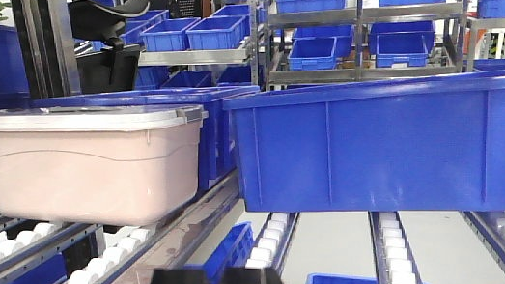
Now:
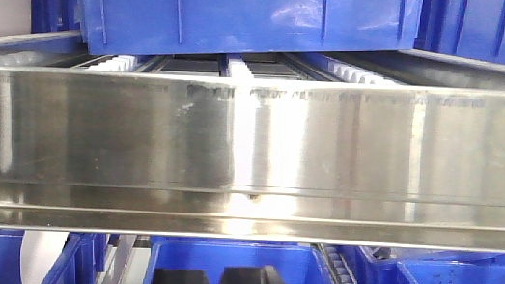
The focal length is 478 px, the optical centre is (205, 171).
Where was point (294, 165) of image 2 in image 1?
out of view
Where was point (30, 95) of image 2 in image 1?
out of view
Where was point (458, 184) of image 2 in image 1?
out of view
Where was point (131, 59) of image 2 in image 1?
[285, 219]
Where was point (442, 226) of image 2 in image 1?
out of view
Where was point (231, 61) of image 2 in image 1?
[383, 219]
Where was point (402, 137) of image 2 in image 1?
out of view
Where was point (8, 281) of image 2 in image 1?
out of view
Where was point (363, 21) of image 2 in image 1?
out of view
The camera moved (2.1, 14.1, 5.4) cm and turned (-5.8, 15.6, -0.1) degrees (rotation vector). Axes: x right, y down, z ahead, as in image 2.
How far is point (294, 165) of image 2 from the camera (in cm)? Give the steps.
Same point in image 1: out of view, so can't triangulate
Depth ≈ 28.1 cm
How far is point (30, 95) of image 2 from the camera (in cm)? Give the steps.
Same point in image 1: out of view, so can't triangulate
Depth ≈ 26.8 cm
